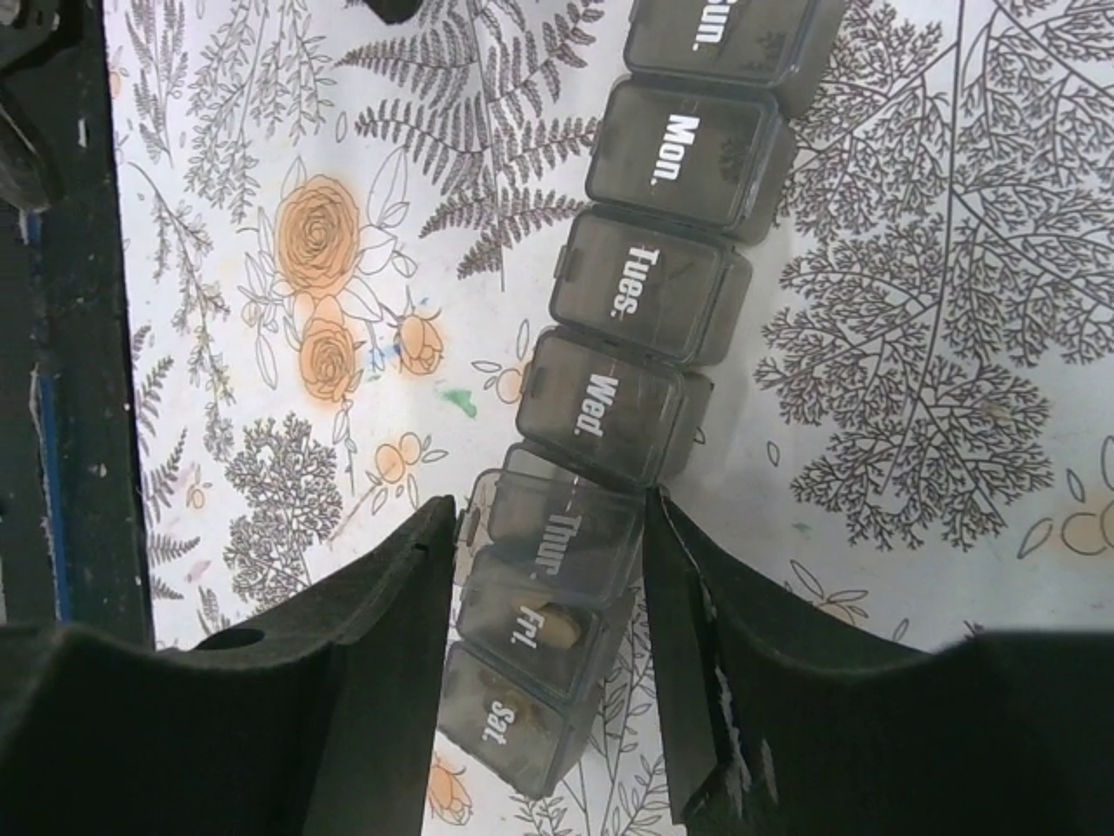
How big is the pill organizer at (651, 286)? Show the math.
True size ≈ 4.2 cm
Opposite edges: (561, 255), (736, 313)
Size in the image = √((736 − 561)² + (313 − 255)²) = 184 px
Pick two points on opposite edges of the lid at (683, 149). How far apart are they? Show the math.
True size ≈ 2.5 cm
Opposite edges: (668, 214), (696, 94)
Size in the image = √((696 − 668)² + (214 − 94)²) = 123 px
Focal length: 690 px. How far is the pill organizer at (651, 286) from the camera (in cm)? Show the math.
Distance = focal length × true size / size in the image = 690 × 4.2 / 184 = 15.8 cm
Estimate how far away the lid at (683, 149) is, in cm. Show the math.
Distance = focal length × true size / size in the image = 690 × 2.5 / 123 = 14.0 cm
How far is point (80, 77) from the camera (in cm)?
29.3
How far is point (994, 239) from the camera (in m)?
0.135
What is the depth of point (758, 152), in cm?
13.4
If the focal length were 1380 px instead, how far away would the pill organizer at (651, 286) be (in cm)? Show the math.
Distance = focal length × true size / size in the image = 1380 × 4.2 / 184 = 31.5 cm
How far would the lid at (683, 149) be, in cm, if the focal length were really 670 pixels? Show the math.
Distance = focal length × true size / size in the image = 670 × 2.5 / 123 = 13.6 cm
